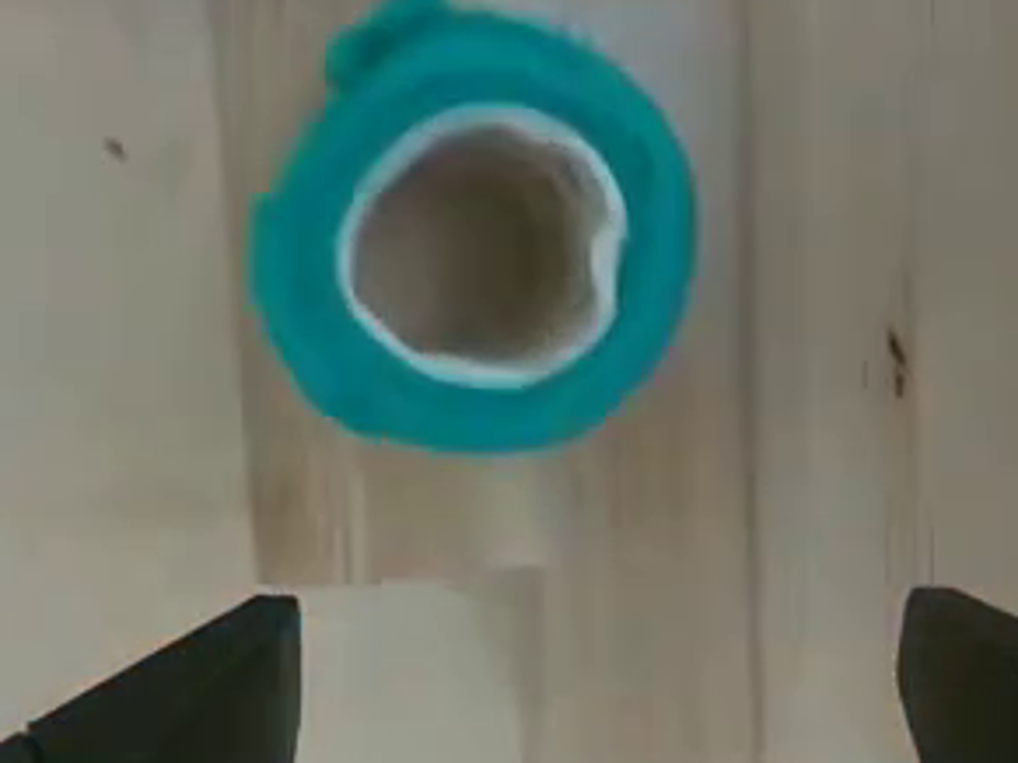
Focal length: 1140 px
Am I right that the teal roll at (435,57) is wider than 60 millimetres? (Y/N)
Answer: N.
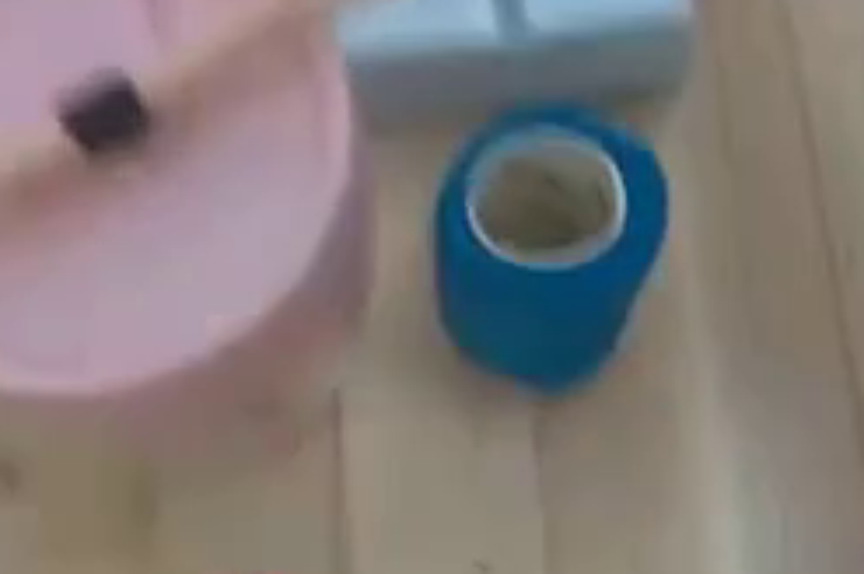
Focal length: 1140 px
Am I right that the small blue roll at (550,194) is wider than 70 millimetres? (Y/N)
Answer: N.
